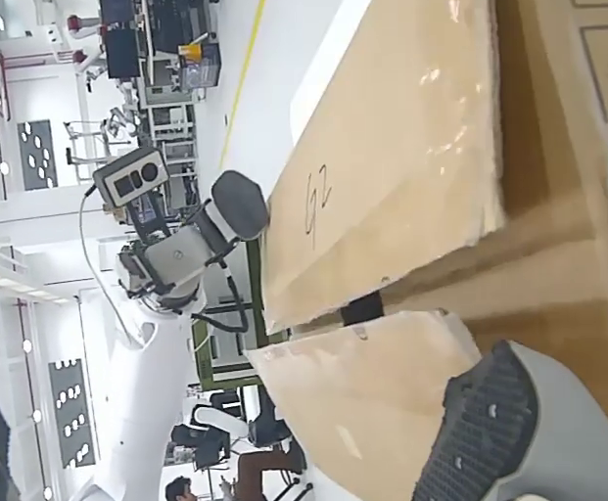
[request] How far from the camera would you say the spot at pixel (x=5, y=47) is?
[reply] 6.45 m
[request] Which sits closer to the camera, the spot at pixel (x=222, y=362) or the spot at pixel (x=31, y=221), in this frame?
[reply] The spot at pixel (x=222, y=362)
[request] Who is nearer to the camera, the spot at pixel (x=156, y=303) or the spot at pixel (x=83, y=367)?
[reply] The spot at pixel (x=156, y=303)
